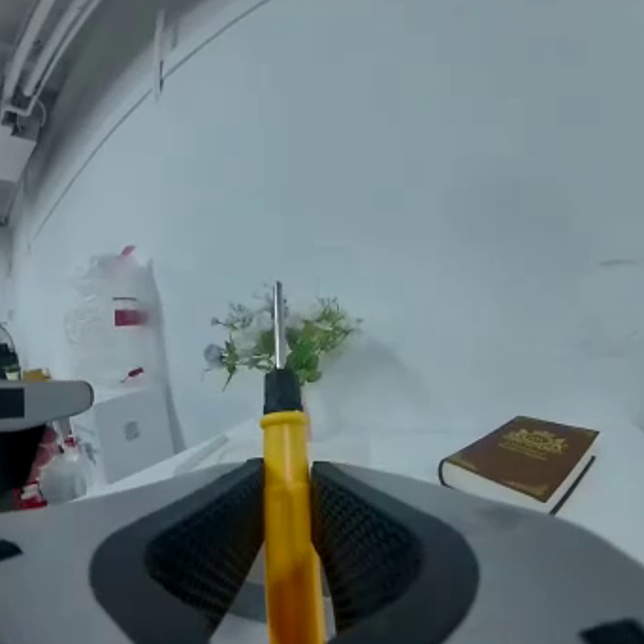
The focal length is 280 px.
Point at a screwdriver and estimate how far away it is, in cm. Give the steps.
Location: (285, 496)
Edges: (264, 479), (310, 476)
Span in pixels = √((310 - 264)² + (479 - 476)²) = 46 px
Real span ≈ 1.8 cm
Depth = focal length · real span / span in pixels = 280 · 1.8 / 46 = 11.0 cm
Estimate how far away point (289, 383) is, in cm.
12.2
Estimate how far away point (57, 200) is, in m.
1.796
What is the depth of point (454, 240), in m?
0.511
